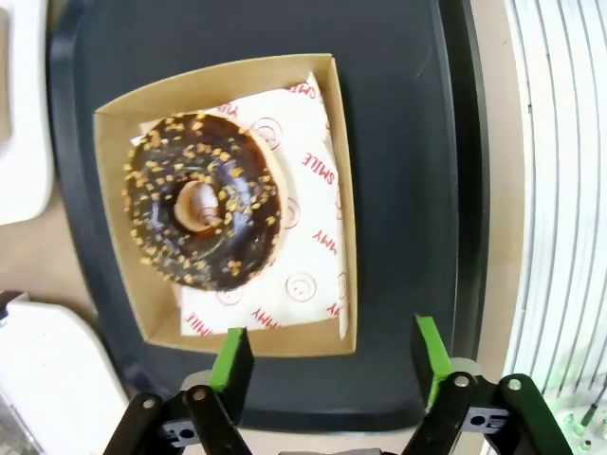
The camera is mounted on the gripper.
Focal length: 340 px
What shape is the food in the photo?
It is a round ring with a hole in the middle.

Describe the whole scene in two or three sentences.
Seen from above, a chocolate-glazed donut with golden bits on top sits on printed white paper in an open brown box. The box rests on a large dark tray, with white objects around the edges of the view. Two black gripper fingers with green pads reach in from the bottom.

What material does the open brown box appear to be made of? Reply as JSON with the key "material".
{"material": "cardboard"}

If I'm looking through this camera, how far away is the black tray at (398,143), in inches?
6.8

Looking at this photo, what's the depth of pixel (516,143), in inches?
6.3

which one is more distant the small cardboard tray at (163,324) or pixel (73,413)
pixel (73,413)

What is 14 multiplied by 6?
Eighty-four (84)

